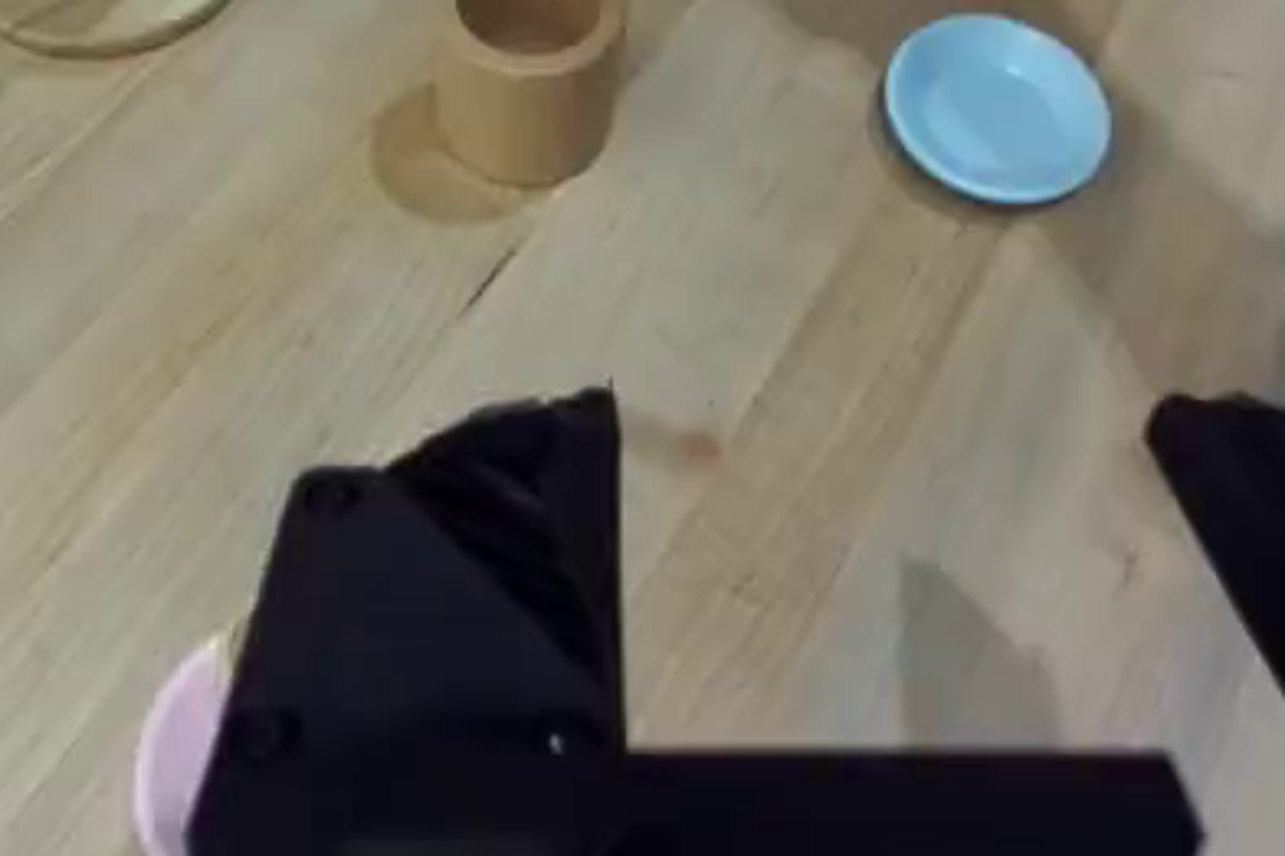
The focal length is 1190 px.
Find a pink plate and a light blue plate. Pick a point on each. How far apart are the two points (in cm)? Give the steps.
Pink plate: pixel (178, 736), depth ≈ 29.9 cm
Light blue plate: pixel (1001, 122), depth ≈ 41.7 cm
Gap across the image ≈ 30.0 cm
Depth gap = 41.7 − 29.9 = 11.8 cm
Total distance = √(gap across the image² + depth gap²) = √(30.0² + 11.8²) = 32.2 cm
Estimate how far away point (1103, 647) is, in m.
0.339
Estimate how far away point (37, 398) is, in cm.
34.4
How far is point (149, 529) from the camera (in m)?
0.330
